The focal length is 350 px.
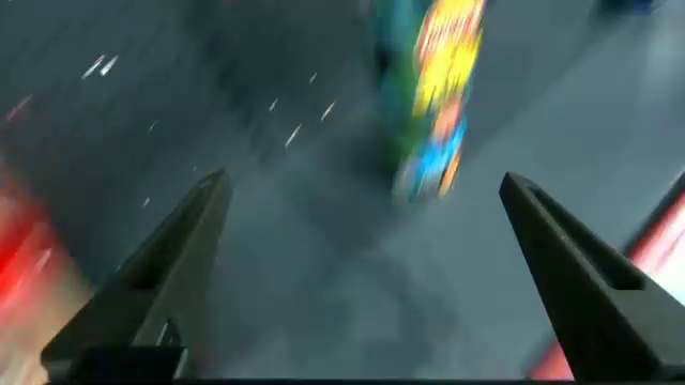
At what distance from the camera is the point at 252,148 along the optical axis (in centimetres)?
35.5

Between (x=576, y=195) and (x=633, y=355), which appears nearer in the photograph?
(x=633, y=355)

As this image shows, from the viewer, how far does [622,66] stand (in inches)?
14.67

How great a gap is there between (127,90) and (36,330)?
6.41 inches

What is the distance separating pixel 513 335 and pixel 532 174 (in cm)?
14.5

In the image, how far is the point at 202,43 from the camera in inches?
10.61

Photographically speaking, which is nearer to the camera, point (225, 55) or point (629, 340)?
point (629, 340)

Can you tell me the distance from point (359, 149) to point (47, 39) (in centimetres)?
25.5

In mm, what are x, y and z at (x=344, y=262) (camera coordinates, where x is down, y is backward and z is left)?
(53, -297, -2)

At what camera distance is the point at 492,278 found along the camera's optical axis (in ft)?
0.872

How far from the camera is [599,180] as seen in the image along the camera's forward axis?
0.972 feet

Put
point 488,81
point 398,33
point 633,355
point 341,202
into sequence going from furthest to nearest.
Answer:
point 488,81, point 341,202, point 398,33, point 633,355

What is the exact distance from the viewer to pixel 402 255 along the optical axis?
29.1 centimetres

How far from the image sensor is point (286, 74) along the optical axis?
33.2 cm

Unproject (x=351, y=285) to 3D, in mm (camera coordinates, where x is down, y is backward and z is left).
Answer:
(68, -285, -8)

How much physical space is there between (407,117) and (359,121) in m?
0.164

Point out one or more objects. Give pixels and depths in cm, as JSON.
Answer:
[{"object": "can", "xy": [434, 96], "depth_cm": 22.3}]

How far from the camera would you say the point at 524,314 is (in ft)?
0.808
